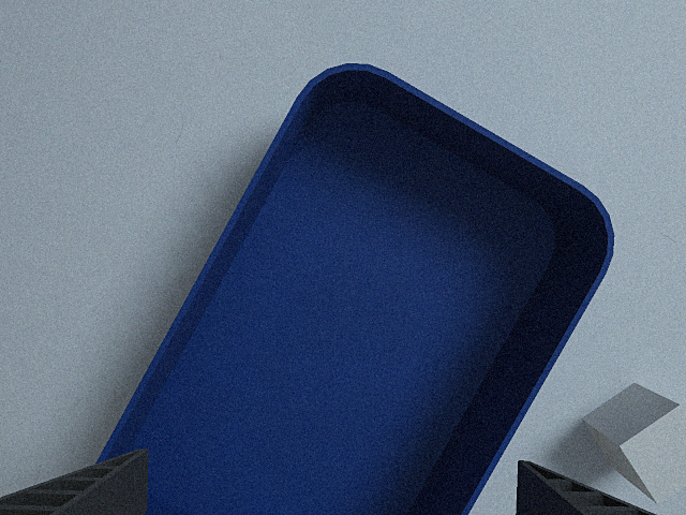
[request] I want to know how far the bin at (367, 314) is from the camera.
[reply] Around 30.9 centimeters.
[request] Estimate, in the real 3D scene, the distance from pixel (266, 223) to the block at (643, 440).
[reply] Around 25.1 centimeters.
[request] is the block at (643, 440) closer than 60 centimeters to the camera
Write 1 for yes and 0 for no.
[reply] 1
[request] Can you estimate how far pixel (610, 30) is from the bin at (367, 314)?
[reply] Around 23.4 centimeters.
